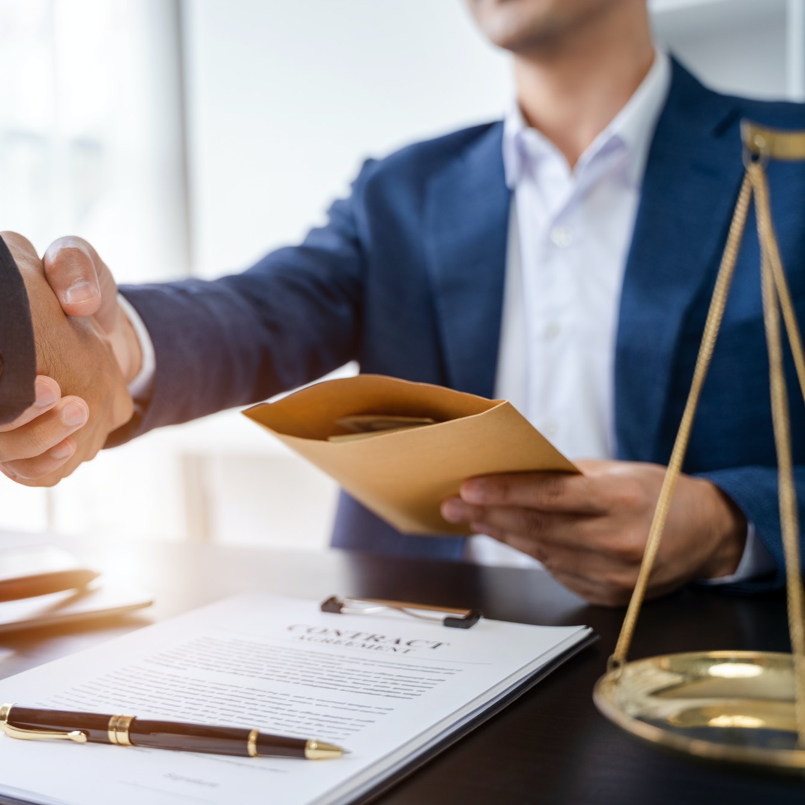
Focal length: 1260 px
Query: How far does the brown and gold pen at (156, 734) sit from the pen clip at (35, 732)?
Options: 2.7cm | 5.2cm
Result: 5.2cm
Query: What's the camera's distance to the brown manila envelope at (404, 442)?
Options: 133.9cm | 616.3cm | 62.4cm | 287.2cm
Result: 62.4cm
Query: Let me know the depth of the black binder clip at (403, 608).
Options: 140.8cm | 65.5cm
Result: 65.5cm
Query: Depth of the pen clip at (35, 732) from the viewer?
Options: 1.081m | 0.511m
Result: 0.511m
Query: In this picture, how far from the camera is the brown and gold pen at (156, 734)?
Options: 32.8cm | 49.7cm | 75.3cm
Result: 49.7cm
